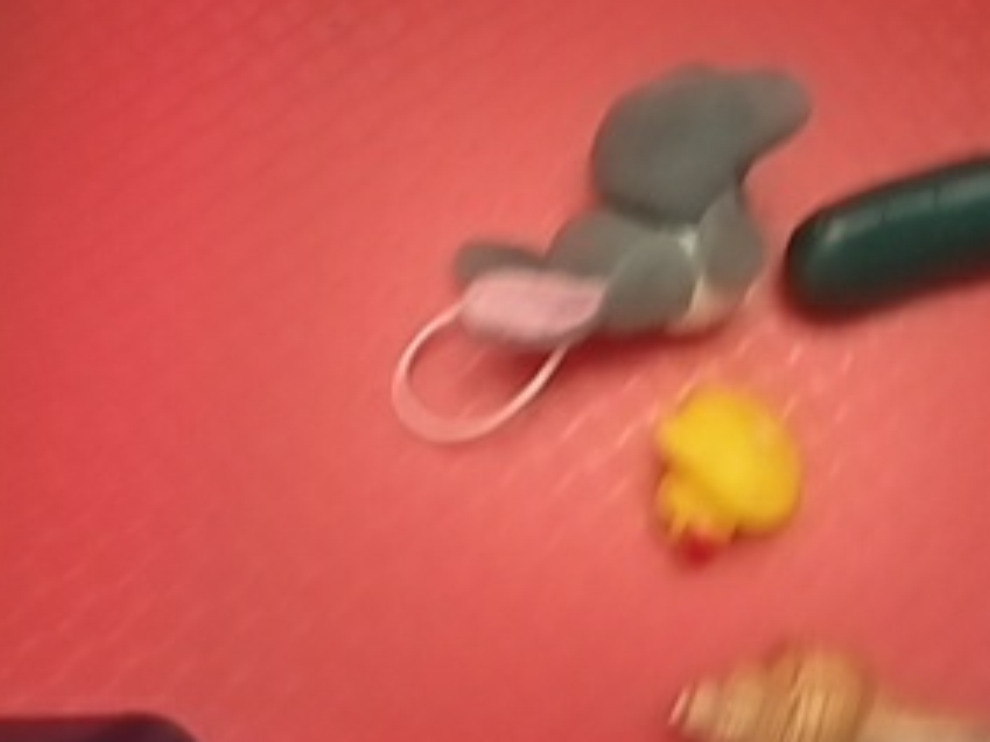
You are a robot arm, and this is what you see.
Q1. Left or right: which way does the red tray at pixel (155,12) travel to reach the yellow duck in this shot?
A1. right

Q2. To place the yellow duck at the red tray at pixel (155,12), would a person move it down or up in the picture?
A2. up

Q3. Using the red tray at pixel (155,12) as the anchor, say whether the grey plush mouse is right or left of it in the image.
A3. right

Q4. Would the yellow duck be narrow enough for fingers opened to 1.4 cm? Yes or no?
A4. no

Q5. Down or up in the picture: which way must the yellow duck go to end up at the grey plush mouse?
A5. up

